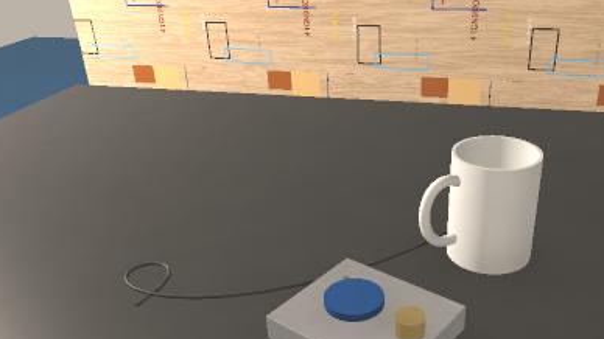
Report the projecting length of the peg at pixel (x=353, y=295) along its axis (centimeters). 0.7
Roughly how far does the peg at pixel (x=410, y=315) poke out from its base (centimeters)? 1.6
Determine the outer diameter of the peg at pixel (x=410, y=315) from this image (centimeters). 2.3
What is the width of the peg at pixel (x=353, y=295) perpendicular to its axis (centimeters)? 4.9
